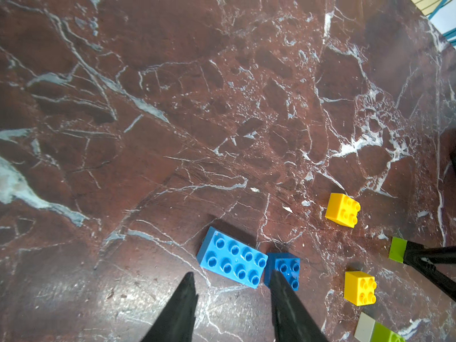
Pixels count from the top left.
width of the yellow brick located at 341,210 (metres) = 0.038
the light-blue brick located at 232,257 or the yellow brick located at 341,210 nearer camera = light-blue brick
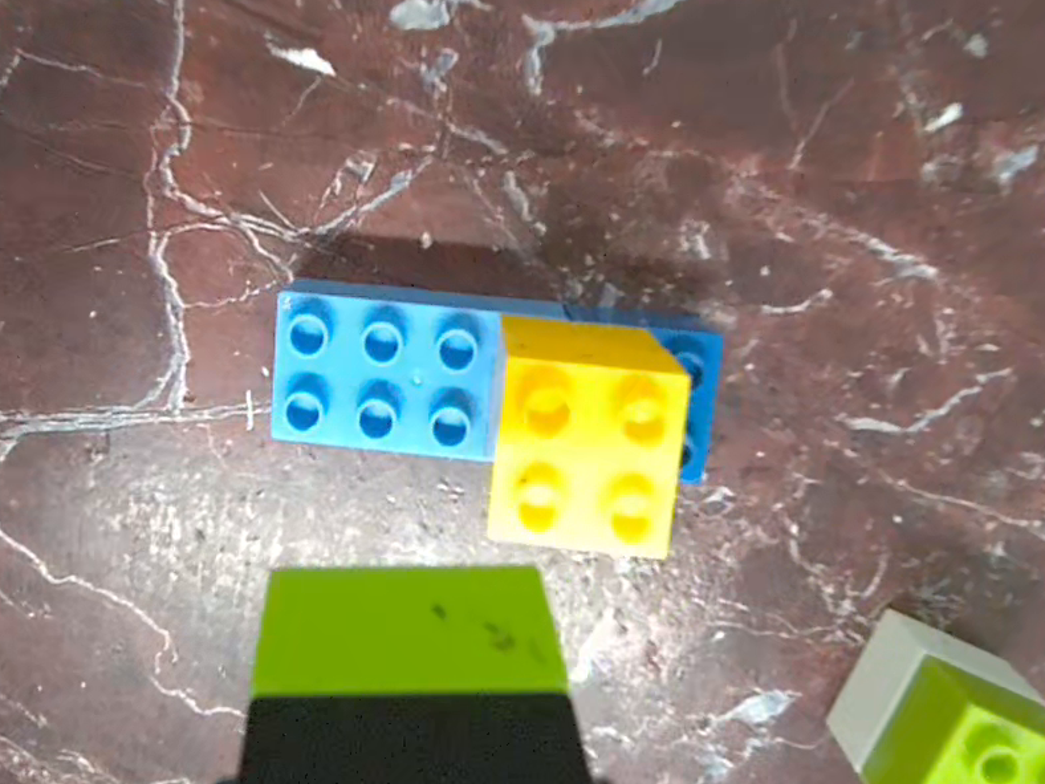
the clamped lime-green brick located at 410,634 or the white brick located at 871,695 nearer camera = clamped lime-green brick
